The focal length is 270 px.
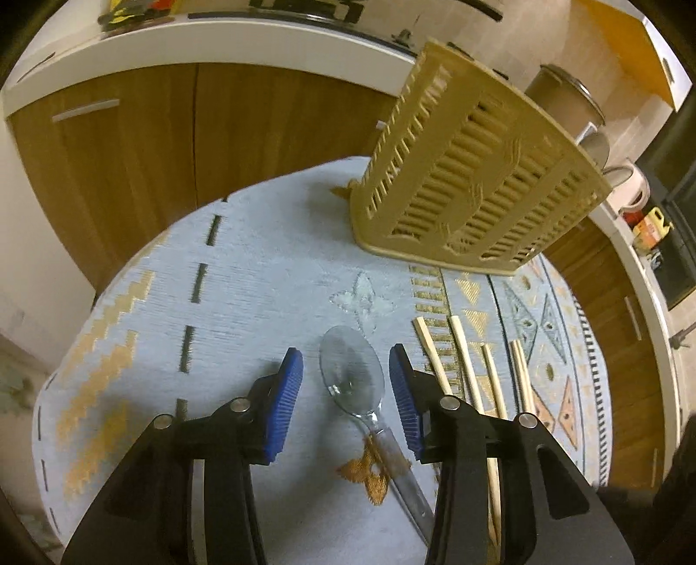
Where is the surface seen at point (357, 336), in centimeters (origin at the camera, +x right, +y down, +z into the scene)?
(0.6, 2.9, 15.9)

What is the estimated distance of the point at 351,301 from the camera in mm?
169

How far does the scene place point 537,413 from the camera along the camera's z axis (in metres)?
0.17

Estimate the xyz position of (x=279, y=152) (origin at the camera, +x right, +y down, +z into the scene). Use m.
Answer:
(-0.089, -0.177, 0.310)

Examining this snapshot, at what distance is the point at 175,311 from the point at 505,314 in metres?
0.25

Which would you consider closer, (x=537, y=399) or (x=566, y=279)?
(x=537, y=399)

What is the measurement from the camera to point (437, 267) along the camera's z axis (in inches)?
8.20

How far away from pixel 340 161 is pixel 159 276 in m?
0.20

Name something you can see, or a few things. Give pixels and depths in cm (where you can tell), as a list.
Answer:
- clear spoon [353, 370]
- patterned rug [270, 278]: 15.9 cm

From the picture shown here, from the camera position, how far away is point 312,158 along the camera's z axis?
1.066 feet

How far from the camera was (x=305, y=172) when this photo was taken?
0.22 m

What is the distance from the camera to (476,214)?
0.16 metres

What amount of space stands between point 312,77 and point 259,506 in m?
0.36

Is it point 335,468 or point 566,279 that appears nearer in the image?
point 335,468

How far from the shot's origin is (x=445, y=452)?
0.06 metres

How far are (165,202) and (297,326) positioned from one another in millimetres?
365

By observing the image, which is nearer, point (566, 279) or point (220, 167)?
point (220, 167)

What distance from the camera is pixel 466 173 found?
5.09 inches
